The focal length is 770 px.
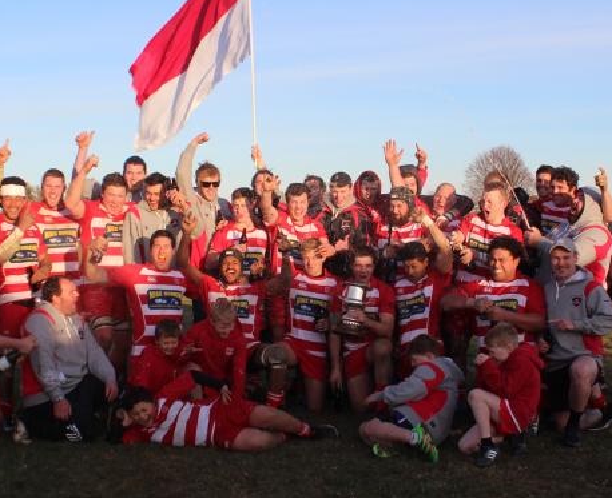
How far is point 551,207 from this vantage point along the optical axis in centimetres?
760

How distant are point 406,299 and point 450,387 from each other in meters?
1.12

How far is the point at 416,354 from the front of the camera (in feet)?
20.5

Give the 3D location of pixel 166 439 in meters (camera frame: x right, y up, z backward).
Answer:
(-1.12, -1.53, -6.16)

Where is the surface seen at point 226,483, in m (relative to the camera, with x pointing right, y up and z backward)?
(-0.54, -1.60, -5.26)

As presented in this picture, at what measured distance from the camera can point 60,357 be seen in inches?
250

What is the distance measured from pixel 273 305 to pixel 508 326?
7.81 feet

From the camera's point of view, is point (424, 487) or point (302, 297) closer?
point (424, 487)

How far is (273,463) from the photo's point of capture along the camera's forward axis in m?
5.68

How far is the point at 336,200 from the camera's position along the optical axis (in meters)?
7.92

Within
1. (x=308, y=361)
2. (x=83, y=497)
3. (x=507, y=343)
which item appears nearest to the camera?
(x=83, y=497)

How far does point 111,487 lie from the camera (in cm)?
519

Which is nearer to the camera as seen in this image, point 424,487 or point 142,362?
point 424,487

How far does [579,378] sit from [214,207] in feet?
12.9

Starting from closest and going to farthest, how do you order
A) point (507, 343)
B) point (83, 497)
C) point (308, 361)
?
point (83, 497) → point (507, 343) → point (308, 361)

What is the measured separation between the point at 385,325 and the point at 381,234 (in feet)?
3.60

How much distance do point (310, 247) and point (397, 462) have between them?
2276 millimetres

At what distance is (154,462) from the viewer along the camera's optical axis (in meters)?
5.72

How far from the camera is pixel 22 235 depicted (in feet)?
22.0

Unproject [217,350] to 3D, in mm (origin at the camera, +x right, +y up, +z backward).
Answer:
(-789, -899, -6803)

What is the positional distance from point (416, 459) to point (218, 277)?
9.47 ft

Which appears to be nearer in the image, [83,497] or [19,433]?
[83,497]

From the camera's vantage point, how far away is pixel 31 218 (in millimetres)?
7003
